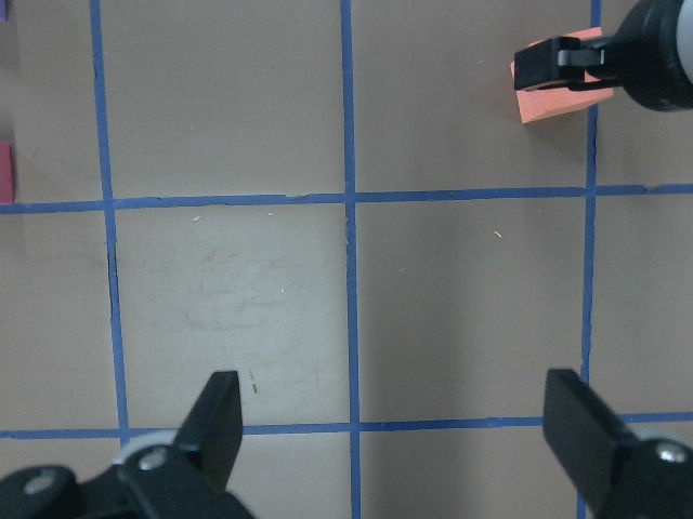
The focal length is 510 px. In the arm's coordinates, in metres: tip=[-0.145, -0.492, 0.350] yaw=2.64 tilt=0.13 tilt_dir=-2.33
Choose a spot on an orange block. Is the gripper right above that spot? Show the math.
Orange block: pixel (537, 103)
Going straight down, the gripper lands at: (363, 268)
Error right in the picture ≈ 0.156 m
Error up in the picture ≈ 0.150 m
Picture right, in the arm's axes = (cos(yaw), sin(yaw)) = (cos(2.64), sin(2.64)) = (-0.877, 0.481)
Picture up, in the arm's axes = (-sin(yaw), cos(yaw)) = (-0.481, -0.877)
Move = error right · picture right + error up · picture up = 0.156 · (-0.877, 0.481) + 0.150 · (-0.481, -0.877) = (-0.209, -0.057) m
Target = tip + move = (-0.145, -0.492) + (-0.209, -0.057) = (-0.354, -0.549) m
Length of the move = √((-0.209)² + (-0.057)²) = 0.217 m
Lined up (within 0.02 m)? 0.217 ≥ 0.02, so no
